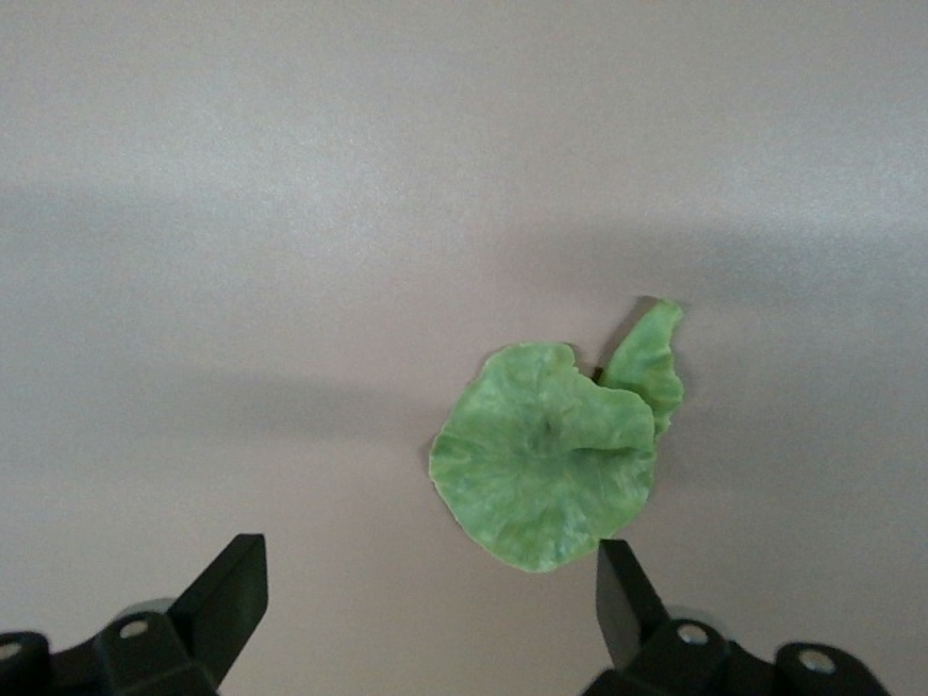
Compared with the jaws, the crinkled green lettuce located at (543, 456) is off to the right.
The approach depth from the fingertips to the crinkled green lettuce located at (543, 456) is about 4 inches.
